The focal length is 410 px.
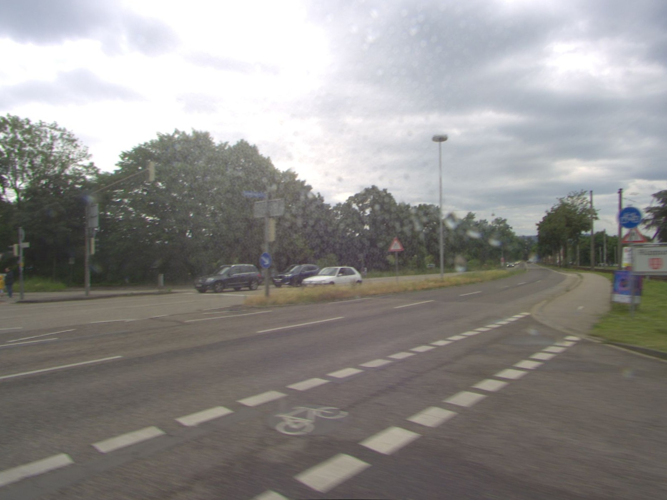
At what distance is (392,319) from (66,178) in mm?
41765

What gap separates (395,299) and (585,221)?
61788mm

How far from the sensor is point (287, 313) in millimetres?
11689

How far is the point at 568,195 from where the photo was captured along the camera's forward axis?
7417 centimetres

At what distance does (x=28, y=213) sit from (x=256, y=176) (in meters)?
19.3

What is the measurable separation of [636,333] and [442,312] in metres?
4.94

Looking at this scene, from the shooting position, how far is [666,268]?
9112 mm

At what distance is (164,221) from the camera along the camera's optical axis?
1427 inches

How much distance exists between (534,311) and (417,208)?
5595 cm

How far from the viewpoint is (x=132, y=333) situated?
8.55m

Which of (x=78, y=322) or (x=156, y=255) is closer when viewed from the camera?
(x=78, y=322)

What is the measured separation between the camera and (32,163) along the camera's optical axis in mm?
39650

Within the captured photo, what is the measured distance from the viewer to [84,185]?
39241 mm

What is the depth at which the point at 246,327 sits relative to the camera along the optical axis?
922 centimetres

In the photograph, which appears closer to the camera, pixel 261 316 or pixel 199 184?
pixel 261 316

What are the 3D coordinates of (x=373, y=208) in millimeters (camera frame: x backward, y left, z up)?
(-59963, -5937, 5754)

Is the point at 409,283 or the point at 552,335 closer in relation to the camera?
the point at 552,335

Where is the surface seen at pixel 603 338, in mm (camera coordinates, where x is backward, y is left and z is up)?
(-7448, -5019, -1591)

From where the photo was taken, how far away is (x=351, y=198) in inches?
2545

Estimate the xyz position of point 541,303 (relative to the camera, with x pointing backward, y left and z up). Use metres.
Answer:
(-13.58, -7.02, -1.74)

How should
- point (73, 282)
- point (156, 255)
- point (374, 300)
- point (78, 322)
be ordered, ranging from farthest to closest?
1. point (156, 255)
2. point (73, 282)
3. point (374, 300)
4. point (78, 322)

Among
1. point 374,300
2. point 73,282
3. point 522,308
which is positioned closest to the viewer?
point 522,308

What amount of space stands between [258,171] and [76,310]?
95.7ft
